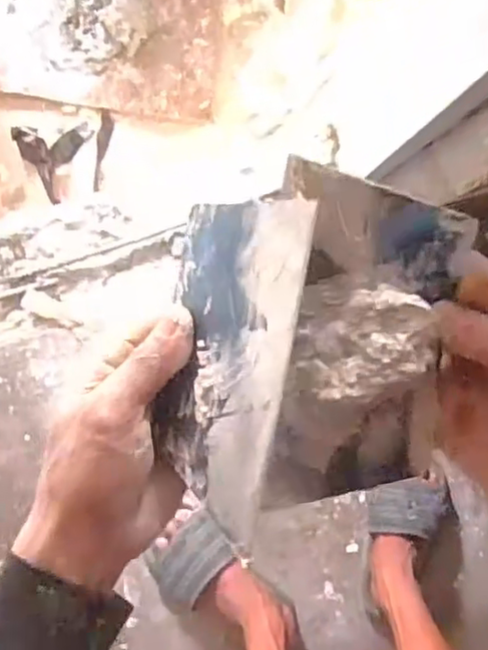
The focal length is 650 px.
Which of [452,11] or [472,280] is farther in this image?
[452,11]

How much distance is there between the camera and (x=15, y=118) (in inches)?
49.75

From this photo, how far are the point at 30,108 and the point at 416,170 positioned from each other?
35.13 inches

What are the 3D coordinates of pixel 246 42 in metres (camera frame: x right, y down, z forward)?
(0.004, -0.527, 1.224)

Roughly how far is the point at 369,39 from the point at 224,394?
1055mm

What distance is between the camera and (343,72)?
1218 mm

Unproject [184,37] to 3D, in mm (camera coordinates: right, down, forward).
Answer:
(-110, -535, 1225)

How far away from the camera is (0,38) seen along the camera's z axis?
1241mm

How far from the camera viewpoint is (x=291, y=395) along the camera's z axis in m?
0.273

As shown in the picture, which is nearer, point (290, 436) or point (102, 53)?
point (290, 436)

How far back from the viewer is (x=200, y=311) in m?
0.301

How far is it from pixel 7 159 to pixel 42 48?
217 millimetres

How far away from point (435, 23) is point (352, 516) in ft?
2.739

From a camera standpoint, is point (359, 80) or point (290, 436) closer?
point (290, 436)

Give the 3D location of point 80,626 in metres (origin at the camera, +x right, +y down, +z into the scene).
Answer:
(-0.076, 0.141, 0.301)

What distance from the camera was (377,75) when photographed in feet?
3.873

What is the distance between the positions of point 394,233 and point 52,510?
197mm

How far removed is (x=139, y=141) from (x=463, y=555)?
927 mm

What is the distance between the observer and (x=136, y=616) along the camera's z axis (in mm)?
1032

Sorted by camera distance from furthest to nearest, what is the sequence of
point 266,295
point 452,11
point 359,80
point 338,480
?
point 359,80, point 452,11, point 338,480, point 266,295

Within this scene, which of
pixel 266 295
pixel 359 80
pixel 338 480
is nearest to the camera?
pixel 266 295

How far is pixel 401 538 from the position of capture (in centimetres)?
93.5

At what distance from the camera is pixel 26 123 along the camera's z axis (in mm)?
1263
